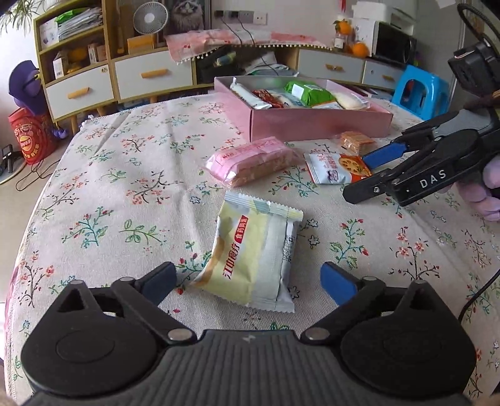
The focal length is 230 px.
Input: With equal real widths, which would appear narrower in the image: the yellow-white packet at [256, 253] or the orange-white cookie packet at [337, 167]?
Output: the orange-white cookie packet
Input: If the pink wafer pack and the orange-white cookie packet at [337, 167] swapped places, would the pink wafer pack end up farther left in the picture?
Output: no
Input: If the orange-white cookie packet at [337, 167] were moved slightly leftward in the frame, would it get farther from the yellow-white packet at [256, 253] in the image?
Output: no
